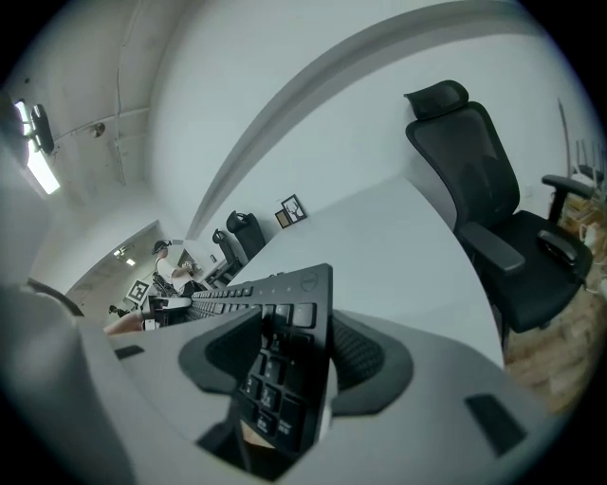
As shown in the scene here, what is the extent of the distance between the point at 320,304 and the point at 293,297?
0.072 feet

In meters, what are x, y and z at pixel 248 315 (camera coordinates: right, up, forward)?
(-0.035, -0.050, 0.085)

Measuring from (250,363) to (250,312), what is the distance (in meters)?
0.04

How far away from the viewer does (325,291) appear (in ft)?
0.30

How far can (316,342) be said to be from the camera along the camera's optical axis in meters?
0.08

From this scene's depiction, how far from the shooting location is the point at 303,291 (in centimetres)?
10.0

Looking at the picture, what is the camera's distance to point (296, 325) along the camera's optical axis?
8.9cm

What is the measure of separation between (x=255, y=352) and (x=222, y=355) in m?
0.04

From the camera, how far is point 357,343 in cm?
6.2

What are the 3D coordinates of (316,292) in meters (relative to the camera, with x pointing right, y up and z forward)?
(0.009, -0.035, 0.094)

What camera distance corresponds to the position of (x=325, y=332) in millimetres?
77

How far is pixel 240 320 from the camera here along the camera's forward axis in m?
0.08

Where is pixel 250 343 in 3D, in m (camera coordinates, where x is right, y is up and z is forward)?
(-0.035, -0.069, 0.081)

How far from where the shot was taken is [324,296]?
3.54 inches

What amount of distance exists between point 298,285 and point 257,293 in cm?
4.4

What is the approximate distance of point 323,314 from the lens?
8.3 centimetres
